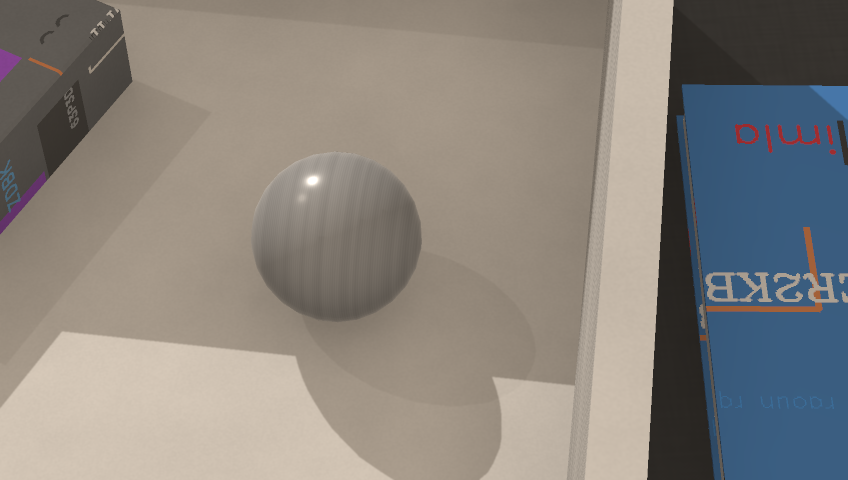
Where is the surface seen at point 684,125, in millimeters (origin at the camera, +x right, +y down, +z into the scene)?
(68, -30, 478)

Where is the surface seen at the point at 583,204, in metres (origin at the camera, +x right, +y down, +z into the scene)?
(0.040, -0.009, 0.461)

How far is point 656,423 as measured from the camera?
0.425 m

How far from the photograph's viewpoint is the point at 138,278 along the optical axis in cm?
44.6

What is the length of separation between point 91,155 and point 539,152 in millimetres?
115

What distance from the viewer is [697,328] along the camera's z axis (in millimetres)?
442

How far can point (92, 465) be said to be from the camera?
41.4 cm

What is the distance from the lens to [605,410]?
0.285 meters

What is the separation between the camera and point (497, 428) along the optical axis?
420mm

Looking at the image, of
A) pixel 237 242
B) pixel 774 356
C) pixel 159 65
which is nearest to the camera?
pixel 774 356

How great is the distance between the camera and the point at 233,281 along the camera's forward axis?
44.6 centimetres

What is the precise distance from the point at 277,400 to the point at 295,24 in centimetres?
12.1

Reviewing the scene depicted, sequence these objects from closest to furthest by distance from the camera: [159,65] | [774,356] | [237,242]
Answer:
1. [774,356]
2. [237,242]
3. [159,65]

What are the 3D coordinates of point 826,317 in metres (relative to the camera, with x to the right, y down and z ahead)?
(0.094, 0.018, 0.428)

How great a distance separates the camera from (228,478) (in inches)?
16.21

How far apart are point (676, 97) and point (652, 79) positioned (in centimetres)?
16.2

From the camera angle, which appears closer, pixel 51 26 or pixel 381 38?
pixel 51 26

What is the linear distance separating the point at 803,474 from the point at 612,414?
131 millimetres

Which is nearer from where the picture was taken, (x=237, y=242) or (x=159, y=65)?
(x=237, y=242)

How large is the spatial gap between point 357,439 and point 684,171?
11.6 cm

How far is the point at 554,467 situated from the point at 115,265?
0.391 ft

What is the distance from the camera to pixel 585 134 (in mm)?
475
